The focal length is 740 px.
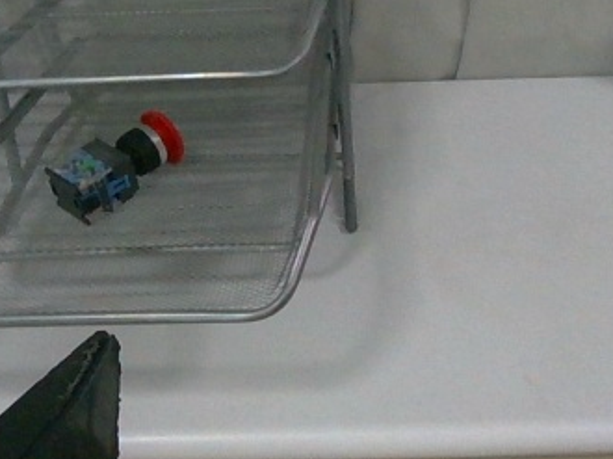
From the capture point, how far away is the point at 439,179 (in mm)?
622

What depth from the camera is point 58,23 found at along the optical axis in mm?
682

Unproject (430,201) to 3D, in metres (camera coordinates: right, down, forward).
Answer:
(0.100, -0.023, 0.594)

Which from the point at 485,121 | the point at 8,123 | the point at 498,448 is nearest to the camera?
the point at 498,448

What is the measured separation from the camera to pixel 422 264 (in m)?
0.532

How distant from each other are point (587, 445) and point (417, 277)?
0.530 ft

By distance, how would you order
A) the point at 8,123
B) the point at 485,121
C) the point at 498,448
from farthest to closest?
the point at 485,121 > the point at 8,123 > the point at 498,448

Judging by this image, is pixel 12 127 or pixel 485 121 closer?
pixel 12 127

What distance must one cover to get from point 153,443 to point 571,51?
0.570 m

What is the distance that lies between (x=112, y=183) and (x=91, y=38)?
324 mm

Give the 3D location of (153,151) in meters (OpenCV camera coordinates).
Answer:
(-0.092, -0.048, 0.448)

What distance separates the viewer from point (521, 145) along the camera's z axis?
0.660m

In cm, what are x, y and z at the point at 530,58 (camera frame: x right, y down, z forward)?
(23.4, -17.8, 75.2)

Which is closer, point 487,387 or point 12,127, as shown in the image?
point 487,387

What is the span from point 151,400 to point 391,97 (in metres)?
0.422

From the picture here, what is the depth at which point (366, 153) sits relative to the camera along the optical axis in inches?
26.00

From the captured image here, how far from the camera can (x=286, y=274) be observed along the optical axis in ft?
1.146

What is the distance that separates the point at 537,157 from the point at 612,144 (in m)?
0.076

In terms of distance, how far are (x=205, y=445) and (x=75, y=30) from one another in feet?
1.464

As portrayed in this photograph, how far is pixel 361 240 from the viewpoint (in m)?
0.557

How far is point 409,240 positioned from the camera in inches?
21.84

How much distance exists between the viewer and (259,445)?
0.416 metres
